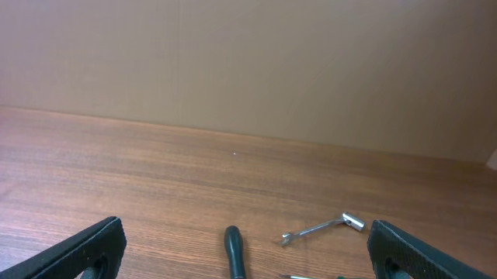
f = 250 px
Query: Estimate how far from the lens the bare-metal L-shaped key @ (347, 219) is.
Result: 37.4 cm.
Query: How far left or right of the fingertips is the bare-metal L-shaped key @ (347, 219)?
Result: 15.0 cm right.
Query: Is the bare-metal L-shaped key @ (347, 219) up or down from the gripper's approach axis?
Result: Down.
